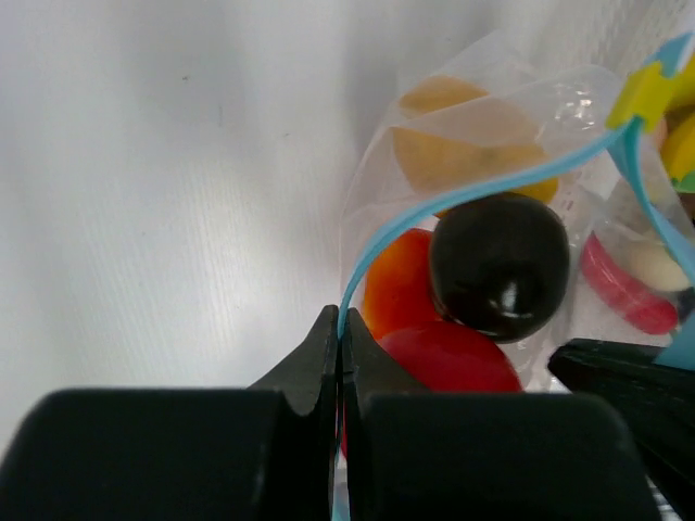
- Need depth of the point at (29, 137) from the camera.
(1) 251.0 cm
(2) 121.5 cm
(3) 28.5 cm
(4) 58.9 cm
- 3
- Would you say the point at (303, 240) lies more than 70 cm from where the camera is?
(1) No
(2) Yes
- 1
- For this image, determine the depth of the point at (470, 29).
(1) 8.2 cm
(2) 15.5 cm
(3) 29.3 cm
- 3
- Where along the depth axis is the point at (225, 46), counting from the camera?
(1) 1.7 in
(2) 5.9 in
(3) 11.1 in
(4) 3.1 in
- 3
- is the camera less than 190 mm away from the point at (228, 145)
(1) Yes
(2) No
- 2
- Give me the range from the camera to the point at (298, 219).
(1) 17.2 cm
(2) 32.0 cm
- 2
